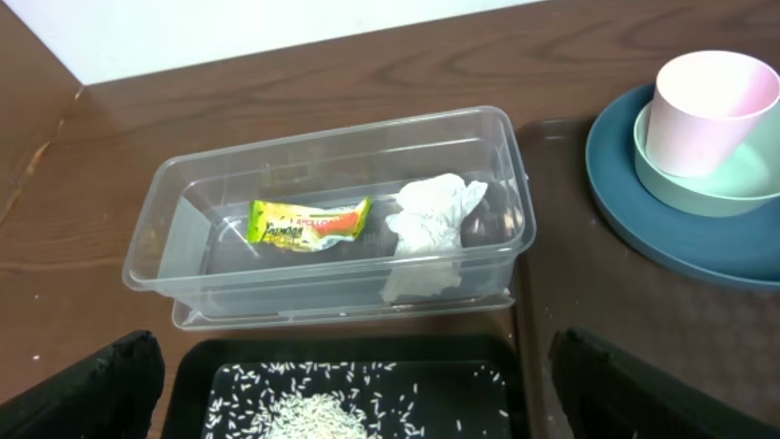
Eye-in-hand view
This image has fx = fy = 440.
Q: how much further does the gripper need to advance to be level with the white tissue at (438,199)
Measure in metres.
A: The white tissue at (438,199) is 0.284 m ahead.
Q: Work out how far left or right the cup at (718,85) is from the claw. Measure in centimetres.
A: Looks like 28.5 cm to the right.
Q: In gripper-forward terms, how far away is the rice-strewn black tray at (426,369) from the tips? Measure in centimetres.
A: Roughly 18.1 cm ahead of the tips.
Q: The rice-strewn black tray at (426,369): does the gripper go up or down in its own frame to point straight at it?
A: Move down.
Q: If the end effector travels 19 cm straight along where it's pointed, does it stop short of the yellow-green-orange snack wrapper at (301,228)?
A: yes
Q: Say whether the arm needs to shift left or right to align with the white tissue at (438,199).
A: That's right.
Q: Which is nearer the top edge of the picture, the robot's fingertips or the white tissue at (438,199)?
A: The white tissue at (438,199) is nearer the top of the picture than the robot's fingertips.
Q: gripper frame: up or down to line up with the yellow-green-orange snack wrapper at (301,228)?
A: The gripper should go down.
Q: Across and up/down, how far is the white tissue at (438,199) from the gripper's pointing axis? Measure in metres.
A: It's 0.077 m to the right and 0.102 m down.
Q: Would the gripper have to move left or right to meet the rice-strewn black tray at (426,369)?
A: Pretty sure it's right.
